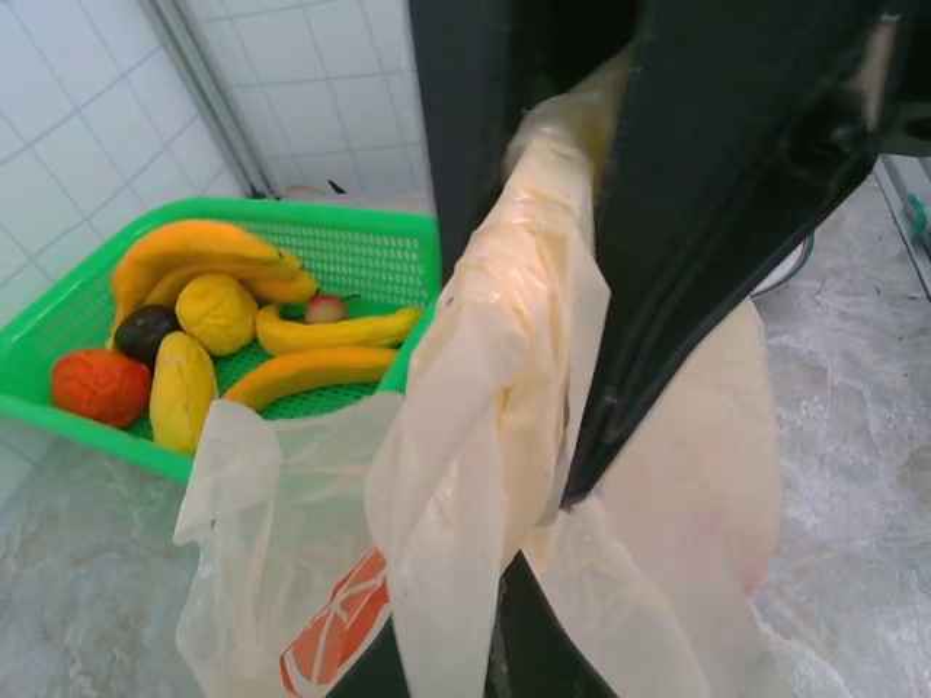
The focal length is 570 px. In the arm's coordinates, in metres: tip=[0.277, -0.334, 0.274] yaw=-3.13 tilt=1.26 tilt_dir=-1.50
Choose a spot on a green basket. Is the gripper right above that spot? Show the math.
Green basket: at (371, 247)
Where the gripper would land: (471, 548)
Offset right in the picture ≈ -0.121 m
Offset up in the picture ≈ 0.369 m
Picture right, in the arm's axes = (cos(yaw), sin(yaw)) = (cos(-3.13), sin(-3.13)) = (-1.000, -0.012)
Picture up, in the arm's axes = (-sin(yaw), cos(yaw)) = (0.012, -1.000)
Move = offset right * picture right + offset up * picture up = -0.121 * (-1.000, -0.012) + 0.369 * (0.012, -1.000) = (0.125, -0.368) m
New position = tip + move = (0.277, -0.334) + (0.125, -0.368) = (0.402, -0.702) m
Distance to move = sqrt(0.125^2 + (-0.368)^2) = 0.389 m
Lined up (within 0.02 m)? 0.389 >= 0.02, so no
